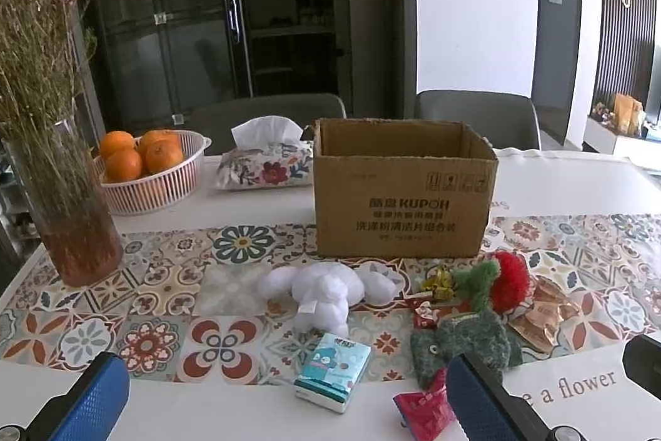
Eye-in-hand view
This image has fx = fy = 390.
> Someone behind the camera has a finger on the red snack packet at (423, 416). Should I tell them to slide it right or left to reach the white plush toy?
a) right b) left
b
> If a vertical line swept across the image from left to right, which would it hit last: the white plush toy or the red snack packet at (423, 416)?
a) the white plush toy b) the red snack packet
b
